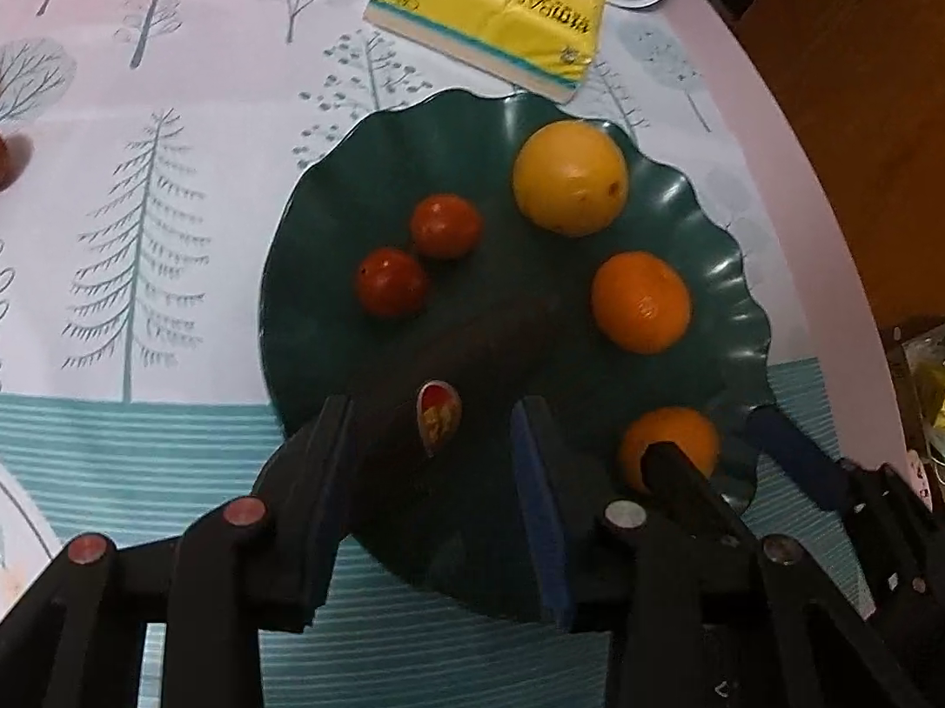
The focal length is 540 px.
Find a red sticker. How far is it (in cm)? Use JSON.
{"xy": [438, 417], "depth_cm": 16.9}
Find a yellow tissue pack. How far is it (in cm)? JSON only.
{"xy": [492, 3], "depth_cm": 26.9}
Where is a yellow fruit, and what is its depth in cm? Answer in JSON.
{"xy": [570, 178], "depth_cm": 22.5}
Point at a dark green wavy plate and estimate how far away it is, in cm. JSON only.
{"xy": [709, 229], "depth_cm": 26.3}
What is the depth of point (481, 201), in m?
0.255
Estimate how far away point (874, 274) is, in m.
1.230
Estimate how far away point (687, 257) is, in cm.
26.4
